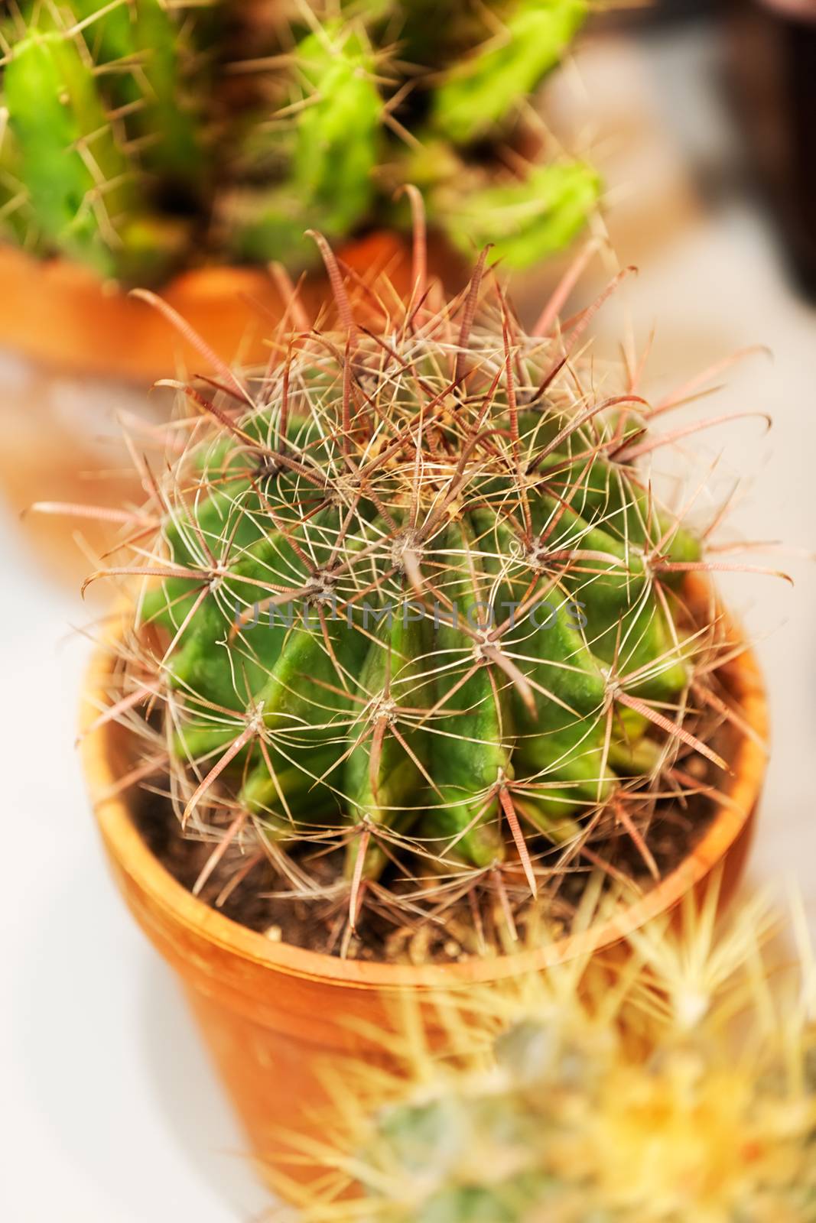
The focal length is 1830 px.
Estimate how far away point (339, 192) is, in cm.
33.2
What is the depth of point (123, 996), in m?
0.326
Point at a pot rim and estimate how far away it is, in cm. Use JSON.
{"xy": [408, 974], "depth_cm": 23.8}
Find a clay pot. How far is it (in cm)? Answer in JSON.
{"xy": [338, 997], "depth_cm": 24.1}
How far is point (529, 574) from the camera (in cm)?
23.7
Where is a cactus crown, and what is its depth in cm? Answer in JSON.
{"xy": [418, 609], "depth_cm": 23.3}
